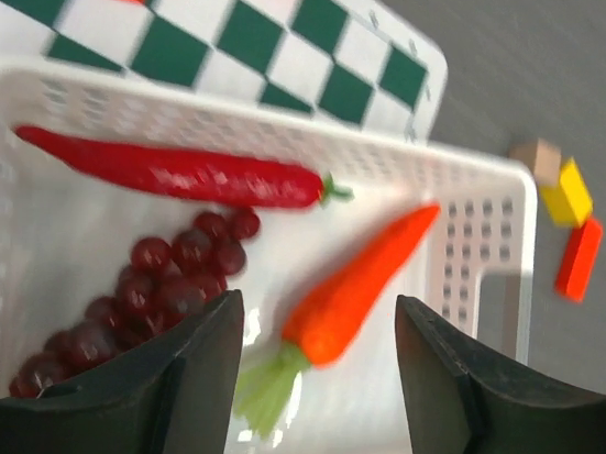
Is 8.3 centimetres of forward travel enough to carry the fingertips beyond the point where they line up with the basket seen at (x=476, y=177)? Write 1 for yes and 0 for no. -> 0
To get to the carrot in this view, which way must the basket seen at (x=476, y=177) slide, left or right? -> left
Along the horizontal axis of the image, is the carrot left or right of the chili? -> right
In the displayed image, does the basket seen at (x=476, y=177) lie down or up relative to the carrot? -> up
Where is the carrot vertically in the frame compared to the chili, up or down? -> down
